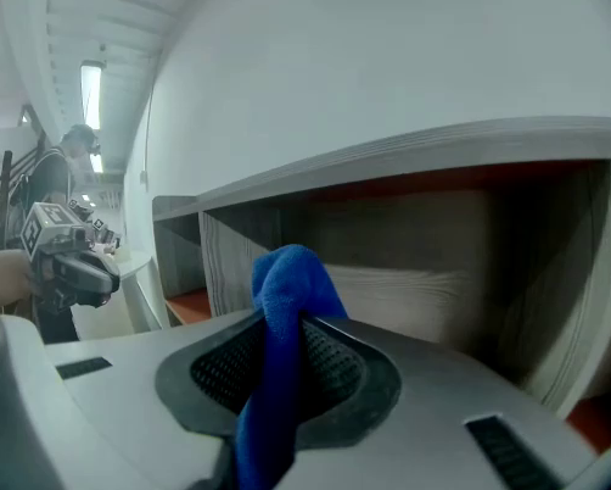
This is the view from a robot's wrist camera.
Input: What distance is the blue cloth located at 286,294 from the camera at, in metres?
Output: roughly 0.10 m
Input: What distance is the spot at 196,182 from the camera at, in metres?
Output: roughly 0.48 m
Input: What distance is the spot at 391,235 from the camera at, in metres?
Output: roughly 0.20 m
